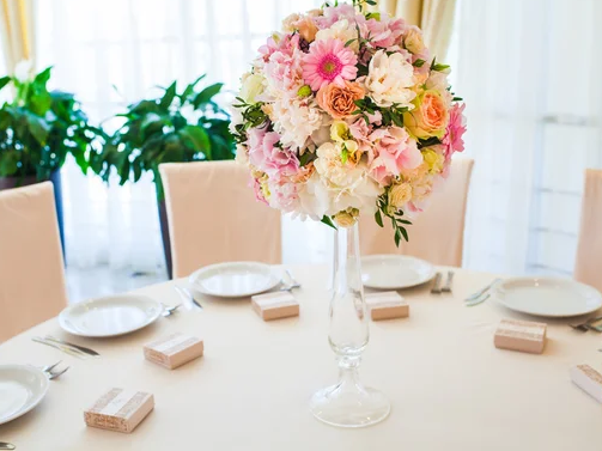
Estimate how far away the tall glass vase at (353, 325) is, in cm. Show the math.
Opposite edges: (337, 228), (372, 425)
Actual size across the line of sight ≈ 34.1 cm
Size in pixels = √((372 - 337)² + (425 - 228)²) = 200 px
Focal length ≈ 730 px
Depth = focal length · actual size / size in pixels = 730 · 34.1 / 200 = 124.5 cm
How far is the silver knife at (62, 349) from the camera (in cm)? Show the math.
Opposite edges: (35, 336), (87, 356)
Actual size across the line of sight ≈ 11.5 cm
Size in pixels = √((87 - 35)² + (356 - 336)²) = 56 px
Depth = focal length · actual size / size in pixels = 730 · 11.5 / 56 = 149.9 cm
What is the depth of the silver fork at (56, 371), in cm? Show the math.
Opposite edges: (49, 379), (68, 365)
Actual size across the line of sight ≈ 4.7 cm
Size in pixels = √((68 - 49)² + (379 - 365)²) = 24 px
Depth = focal length · actual size / size in pixels = 730 · 4.7 / 24 = 143.0 cm
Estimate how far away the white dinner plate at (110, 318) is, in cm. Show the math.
Opposite edges: (59, 326), (163, 307)
Actual size across the line of sight ≈ 24.2 cm
Size in pixels = √((163 - 59)² + (326 - 307)²) = 106 px
Depth = focal length · actual size / size in pixels = 730 · 24.2 / 106 = 166.7 cm
